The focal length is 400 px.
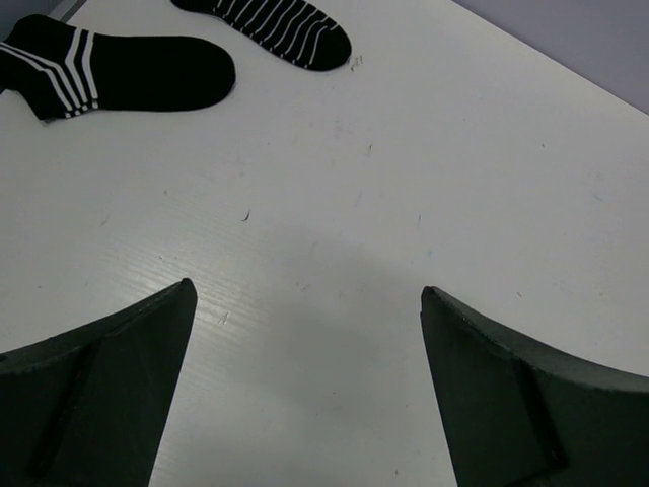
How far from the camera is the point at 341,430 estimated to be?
0.31 m

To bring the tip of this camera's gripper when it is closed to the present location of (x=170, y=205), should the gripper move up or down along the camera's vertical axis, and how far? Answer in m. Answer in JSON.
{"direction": "up", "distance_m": 0.051}

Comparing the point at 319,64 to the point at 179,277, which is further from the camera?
the point at 319,64

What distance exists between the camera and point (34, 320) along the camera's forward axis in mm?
279

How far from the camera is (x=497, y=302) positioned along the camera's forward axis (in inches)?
15.12

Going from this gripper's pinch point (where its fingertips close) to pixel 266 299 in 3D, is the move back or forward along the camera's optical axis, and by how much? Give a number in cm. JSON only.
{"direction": "forward", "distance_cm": 17.7}

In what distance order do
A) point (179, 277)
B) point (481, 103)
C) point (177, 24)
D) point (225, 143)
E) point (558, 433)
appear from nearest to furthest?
point (558, 433) < point (179, 277) < point (225, 143) < point (177, 24) < point (481, 103)

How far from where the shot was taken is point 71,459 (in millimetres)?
78

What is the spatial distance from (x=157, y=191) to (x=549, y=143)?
1.436ft

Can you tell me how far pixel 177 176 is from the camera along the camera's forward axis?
0.34 meters

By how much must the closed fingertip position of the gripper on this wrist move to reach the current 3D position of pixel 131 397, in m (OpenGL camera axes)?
(-0.043, -0.021, 0.048)

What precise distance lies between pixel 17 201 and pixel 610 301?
0.56 m

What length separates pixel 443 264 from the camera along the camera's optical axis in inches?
14.99

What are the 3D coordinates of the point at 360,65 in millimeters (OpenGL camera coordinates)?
(41, 195, -427)

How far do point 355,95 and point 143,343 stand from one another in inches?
14.38

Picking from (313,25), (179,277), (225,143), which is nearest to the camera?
(179,277)

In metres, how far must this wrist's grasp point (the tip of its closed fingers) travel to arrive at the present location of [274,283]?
0.19

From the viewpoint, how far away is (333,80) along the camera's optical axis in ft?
1.35

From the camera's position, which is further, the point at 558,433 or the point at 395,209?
the point at 395,209

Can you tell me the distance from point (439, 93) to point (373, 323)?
27.3 cm

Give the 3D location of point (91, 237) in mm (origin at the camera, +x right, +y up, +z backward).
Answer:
(-179, 6, -305)

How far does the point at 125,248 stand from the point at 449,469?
0.32m

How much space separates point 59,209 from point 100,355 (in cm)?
27.2

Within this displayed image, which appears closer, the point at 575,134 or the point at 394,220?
the point at 394,220

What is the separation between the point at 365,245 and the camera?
365mm

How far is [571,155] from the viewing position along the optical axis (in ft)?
1.55

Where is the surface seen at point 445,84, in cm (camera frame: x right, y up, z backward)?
(14.0, 18.5, -45.2)
